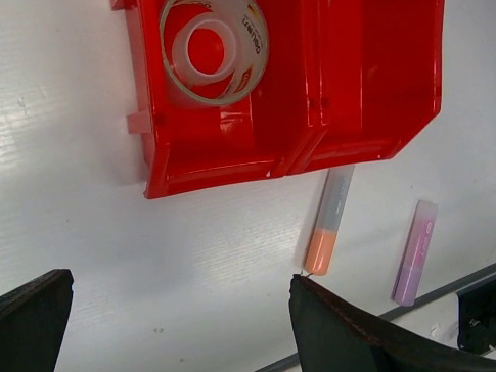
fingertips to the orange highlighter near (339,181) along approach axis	0.21 meters
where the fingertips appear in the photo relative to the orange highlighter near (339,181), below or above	below
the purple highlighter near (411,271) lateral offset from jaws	0.24 meters right
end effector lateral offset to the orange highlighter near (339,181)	0.14 meters right
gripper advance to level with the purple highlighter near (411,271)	0.17 meters
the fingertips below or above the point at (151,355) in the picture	above
